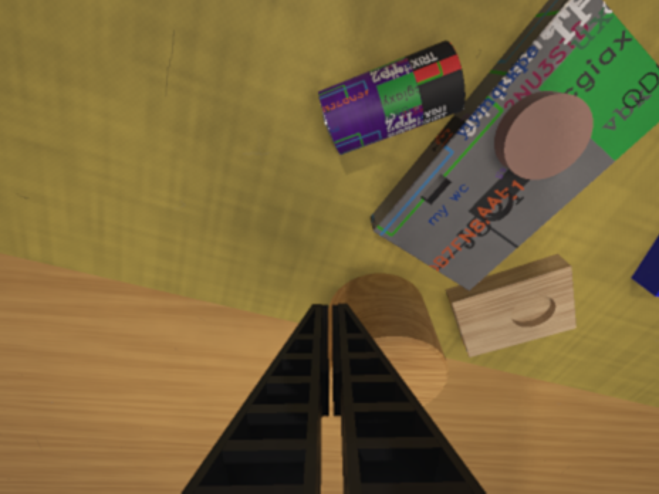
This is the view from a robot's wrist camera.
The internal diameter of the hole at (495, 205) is 0.016 m.
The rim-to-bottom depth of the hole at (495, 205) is 0.005 m.
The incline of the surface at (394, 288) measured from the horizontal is 90°.
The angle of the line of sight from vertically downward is 32°.
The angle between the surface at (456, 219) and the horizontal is 0°.
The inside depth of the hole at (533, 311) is 0.005 m.
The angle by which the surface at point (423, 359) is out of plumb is 90°.
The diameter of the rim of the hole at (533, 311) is 0.024 m.
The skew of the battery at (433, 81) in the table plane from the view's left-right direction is 20°.
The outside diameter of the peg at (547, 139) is 0.032 m.
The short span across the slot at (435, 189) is 0.007 m.
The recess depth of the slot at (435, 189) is 0.007 m.
